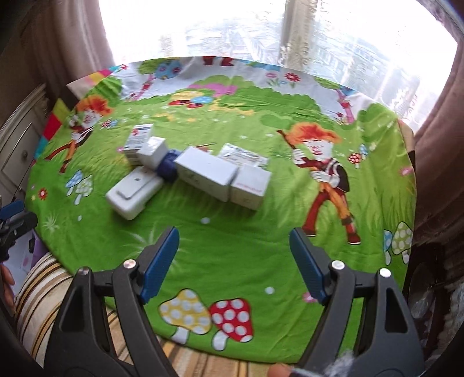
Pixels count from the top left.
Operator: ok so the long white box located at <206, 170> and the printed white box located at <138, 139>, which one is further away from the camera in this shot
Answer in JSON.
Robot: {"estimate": "printed white box"}
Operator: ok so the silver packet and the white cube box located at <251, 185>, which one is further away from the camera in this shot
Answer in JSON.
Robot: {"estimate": "silver packet"}
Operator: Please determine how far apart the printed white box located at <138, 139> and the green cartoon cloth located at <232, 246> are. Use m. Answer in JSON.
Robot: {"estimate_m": 0.227}
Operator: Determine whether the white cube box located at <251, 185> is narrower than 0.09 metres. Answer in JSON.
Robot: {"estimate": true}
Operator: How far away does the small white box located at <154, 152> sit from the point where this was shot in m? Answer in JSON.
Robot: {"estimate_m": 0.238}
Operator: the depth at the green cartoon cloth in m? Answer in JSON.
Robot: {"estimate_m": 0.212}
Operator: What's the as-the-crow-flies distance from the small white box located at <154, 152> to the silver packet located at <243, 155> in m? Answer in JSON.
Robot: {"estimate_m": 0.132}
